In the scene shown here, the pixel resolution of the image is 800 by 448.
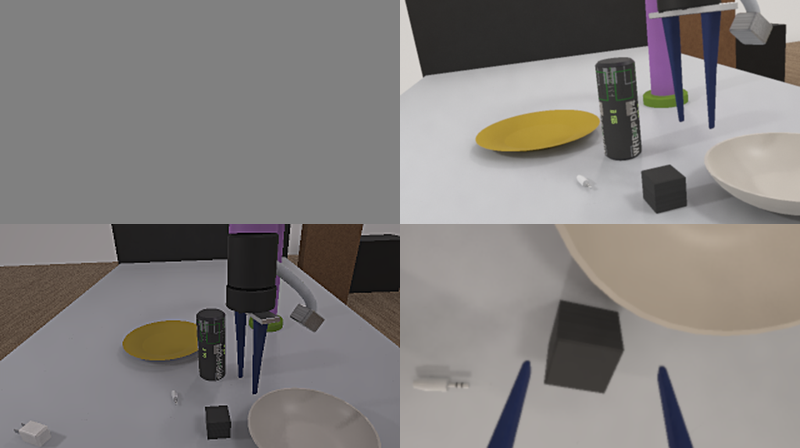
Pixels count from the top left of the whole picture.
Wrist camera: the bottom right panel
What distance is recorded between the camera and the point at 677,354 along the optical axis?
21.7cm

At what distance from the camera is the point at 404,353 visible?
0.675 feet

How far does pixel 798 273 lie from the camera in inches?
6.17

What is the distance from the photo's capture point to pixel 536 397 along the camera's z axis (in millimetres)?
239

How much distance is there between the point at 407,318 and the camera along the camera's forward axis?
0.19m

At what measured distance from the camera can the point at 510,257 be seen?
16.5 cm

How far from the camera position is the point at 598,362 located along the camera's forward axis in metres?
0.17

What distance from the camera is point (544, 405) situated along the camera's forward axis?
0.808 ft
